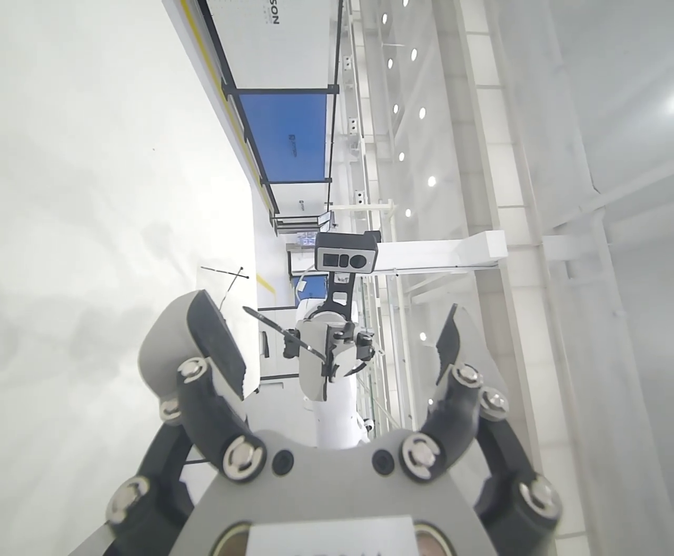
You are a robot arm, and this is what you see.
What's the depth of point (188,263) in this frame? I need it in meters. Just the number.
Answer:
0.34
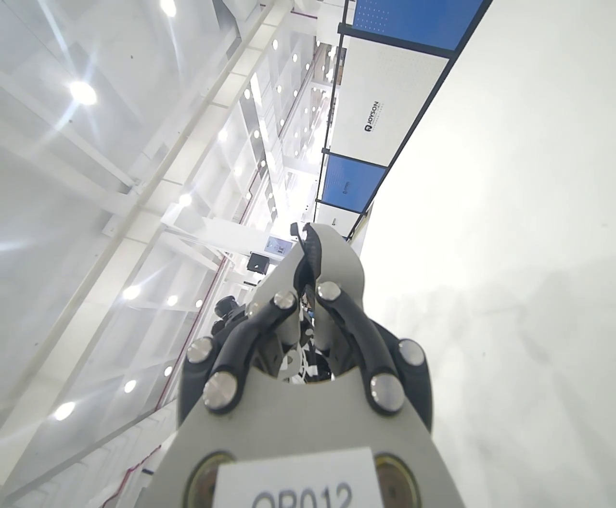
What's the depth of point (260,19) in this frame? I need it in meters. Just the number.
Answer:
7.34
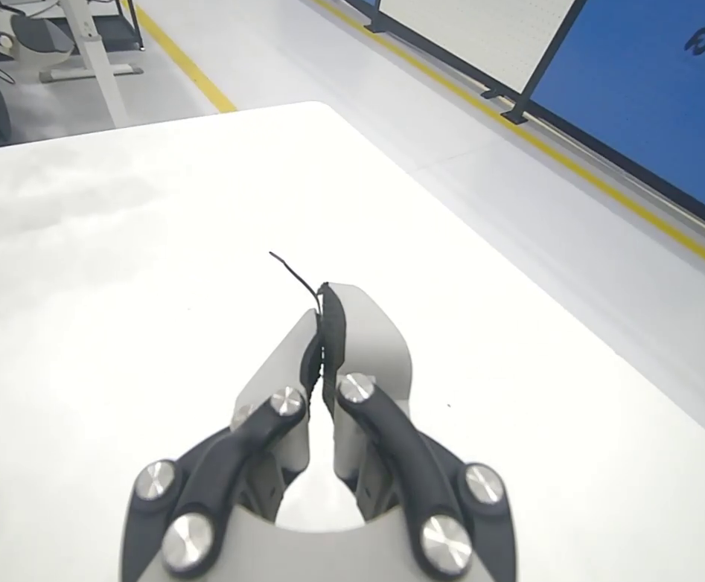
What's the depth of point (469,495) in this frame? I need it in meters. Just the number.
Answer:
0.07
